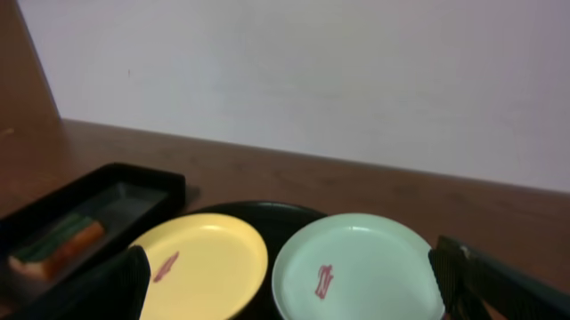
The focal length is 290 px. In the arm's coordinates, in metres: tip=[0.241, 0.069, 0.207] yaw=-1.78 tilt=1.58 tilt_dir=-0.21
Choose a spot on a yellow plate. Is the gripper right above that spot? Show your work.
Yellow plate: at (205, 248)
Where the gripper would land: below the picture
Offset right in the picture ≈ -0.109 m
Offset up in the picture ≈ 0.234 m
Picture right, in the arm's axes = (cos(yaw), sin(yaw)) = (cos(-1.78), sin(-1.78)) = (-0.208, -0.978)
Picture up, in the arm's axes = (-sin(yaw), cos(yaw)) = (0.978, -0.208)
Move = offset right · picture right + offset up · picture up = -0.109 · (-0.208, -0.978) + 0.234 · (0.978, -0.208) = (0.252, 0.058) m
New position = tip + move = (0.241, 0.069) + (0.252, 0.058) = (0.493, 0.127) m
Distance to move = √(0.252² + 0.058²) = 0.259 m
Lined up (within 0.02 m)? 0.259 ≥ 0.02, so no
